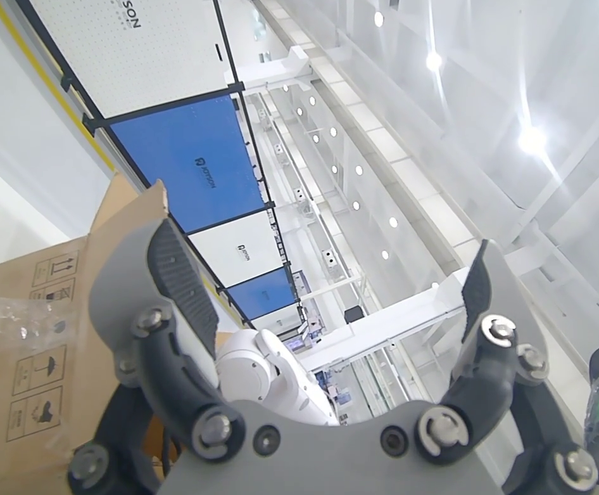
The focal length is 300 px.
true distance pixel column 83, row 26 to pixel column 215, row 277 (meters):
3.09
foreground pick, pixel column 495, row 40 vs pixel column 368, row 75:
pixel column 495, row 40
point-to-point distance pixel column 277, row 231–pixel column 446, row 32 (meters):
4.03
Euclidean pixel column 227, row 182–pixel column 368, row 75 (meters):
4.80
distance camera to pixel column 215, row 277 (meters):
4.34
